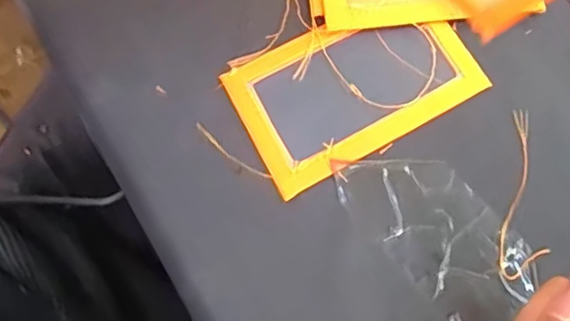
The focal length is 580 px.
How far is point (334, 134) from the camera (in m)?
0.256
